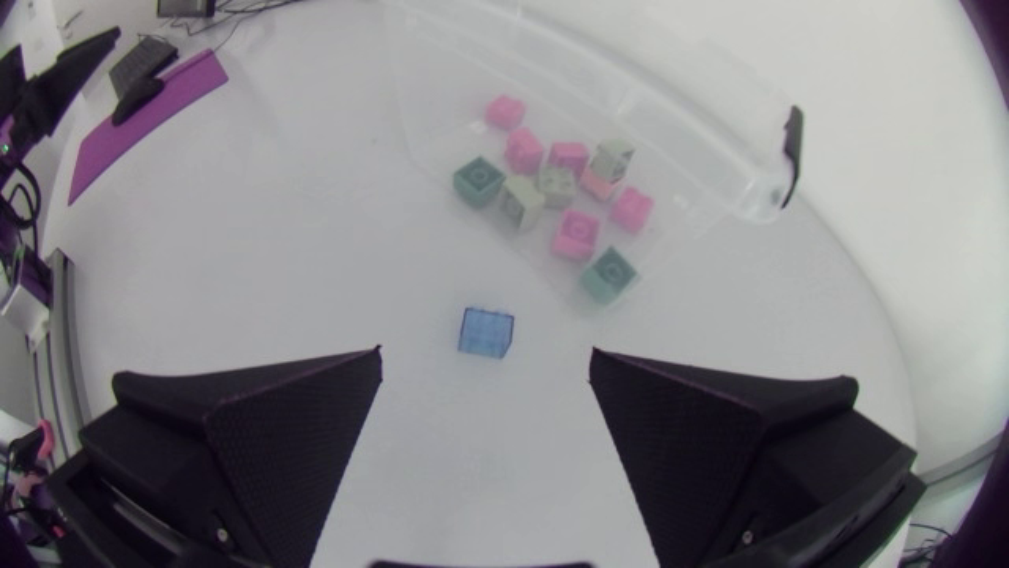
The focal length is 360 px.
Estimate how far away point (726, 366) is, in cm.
25.3
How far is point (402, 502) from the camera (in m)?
0.18
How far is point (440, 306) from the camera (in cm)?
25.3
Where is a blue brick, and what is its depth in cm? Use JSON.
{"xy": [484, 333], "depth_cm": 21.6}
